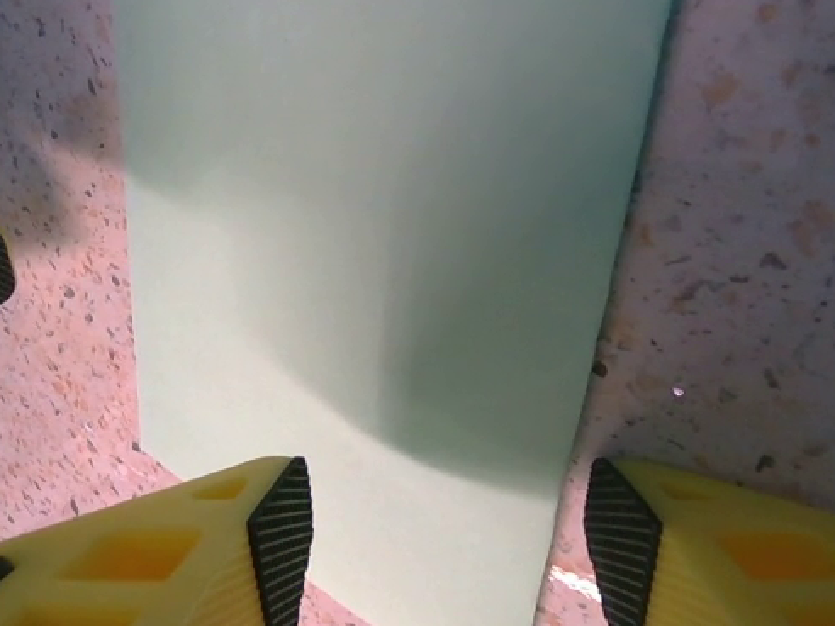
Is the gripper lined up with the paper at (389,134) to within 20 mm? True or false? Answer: False.
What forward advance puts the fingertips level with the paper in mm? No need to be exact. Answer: 23 mm.
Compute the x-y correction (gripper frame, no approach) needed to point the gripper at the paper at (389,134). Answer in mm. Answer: Left by 9 mm, up by 44 mm.
